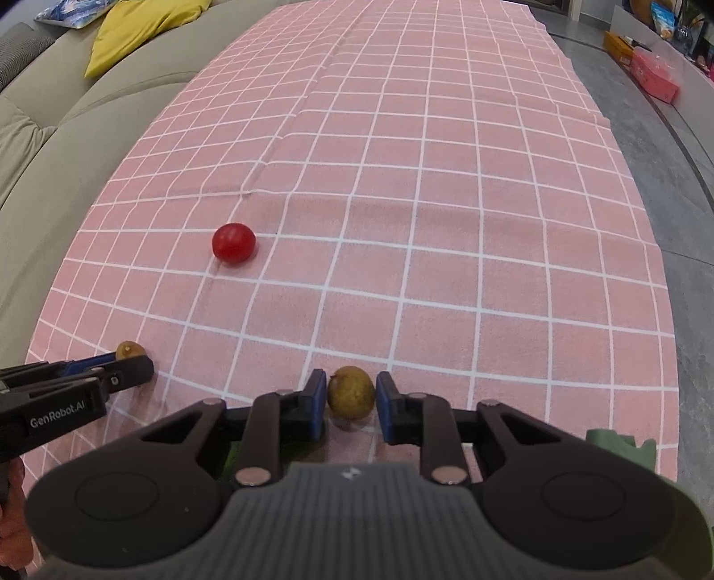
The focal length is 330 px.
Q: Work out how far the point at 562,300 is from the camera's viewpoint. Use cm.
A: ~18.2 cm
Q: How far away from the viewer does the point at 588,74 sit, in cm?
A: ~98.4 cm
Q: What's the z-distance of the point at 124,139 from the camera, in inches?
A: ~15.5 in
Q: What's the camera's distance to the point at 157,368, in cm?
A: ~20.1 cm
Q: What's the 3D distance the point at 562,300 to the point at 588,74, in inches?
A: ~64.2 in
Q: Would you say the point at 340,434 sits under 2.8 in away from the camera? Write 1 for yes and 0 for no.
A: 0
